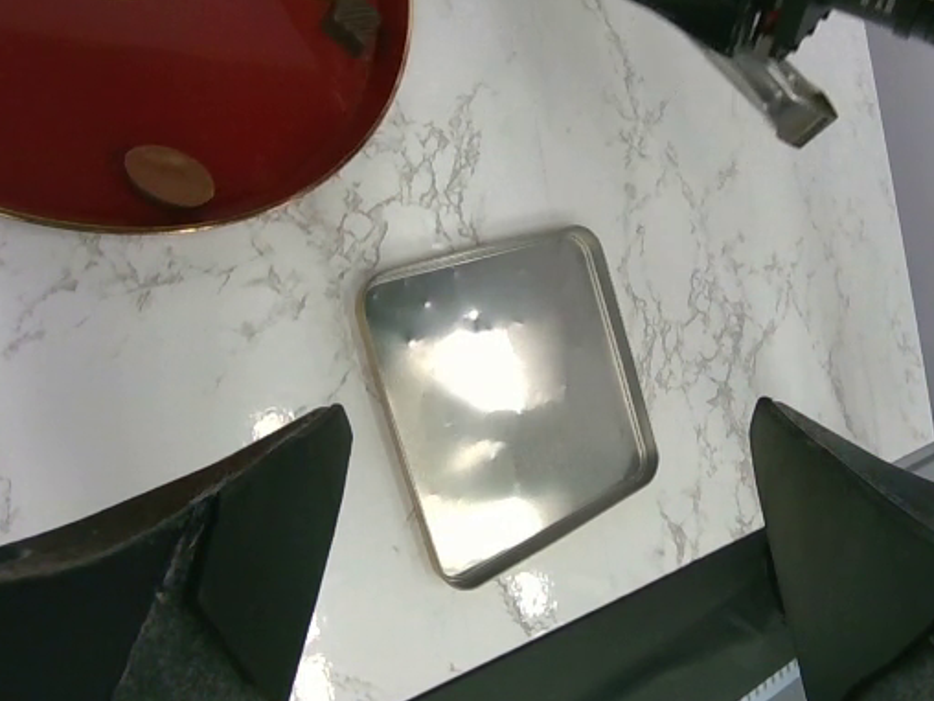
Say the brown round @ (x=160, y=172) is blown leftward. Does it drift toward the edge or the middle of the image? the edge
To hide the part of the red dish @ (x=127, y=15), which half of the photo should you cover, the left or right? left
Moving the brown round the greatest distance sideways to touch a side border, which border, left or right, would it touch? right
